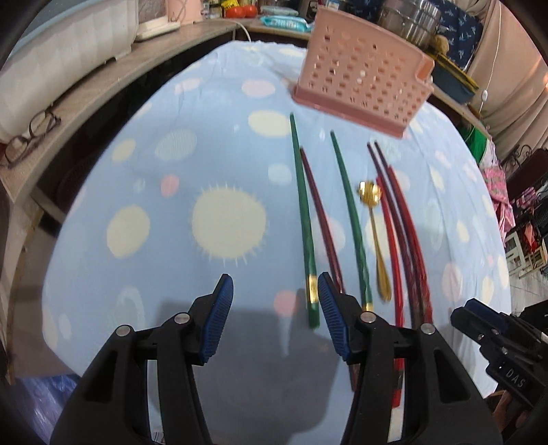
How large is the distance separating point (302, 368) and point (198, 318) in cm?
9.7

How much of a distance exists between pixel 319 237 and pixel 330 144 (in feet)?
0.395

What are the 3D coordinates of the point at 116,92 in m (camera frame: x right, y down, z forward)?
(-0.237, -0.195, 0.203)

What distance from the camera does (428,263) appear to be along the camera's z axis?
17.9 cm

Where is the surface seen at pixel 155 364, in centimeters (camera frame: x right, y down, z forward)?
(-8.7, 10.4, 10.9)

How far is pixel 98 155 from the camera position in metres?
0.184

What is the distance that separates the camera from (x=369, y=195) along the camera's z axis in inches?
7.64

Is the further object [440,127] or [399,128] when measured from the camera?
[440,127]

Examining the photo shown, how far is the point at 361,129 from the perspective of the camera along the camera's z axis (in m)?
0.257

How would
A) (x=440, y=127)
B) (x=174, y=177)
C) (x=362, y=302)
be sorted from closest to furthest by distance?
(x=362, y=302) < (x=174, y=177) < (x=440, y=127)

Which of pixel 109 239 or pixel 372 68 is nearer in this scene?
pixel 109 239

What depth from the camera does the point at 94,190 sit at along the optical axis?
0.531ft

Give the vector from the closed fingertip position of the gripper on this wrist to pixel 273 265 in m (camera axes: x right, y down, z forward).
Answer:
(0.000, -0.002, 0.028)

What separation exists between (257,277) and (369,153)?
0.201 m

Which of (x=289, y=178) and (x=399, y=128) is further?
(x=399, y=128)

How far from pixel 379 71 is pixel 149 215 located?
305 millimetres

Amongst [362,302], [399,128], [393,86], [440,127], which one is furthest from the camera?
[440,127]

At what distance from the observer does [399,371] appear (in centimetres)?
12.5

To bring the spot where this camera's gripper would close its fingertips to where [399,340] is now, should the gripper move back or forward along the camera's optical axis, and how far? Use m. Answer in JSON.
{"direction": "back", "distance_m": 0.067}

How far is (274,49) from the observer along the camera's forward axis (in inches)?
14.71

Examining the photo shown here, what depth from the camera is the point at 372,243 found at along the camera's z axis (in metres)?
0.180

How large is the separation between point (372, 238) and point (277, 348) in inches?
5.01

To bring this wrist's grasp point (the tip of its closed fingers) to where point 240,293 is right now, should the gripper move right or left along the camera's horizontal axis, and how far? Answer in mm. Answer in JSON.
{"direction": "left", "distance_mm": 24}

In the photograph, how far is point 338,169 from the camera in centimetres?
21.3

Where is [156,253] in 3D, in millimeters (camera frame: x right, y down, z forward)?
(-93, 25, 147)

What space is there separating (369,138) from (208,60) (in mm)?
336

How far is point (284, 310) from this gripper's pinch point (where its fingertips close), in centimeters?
3.4
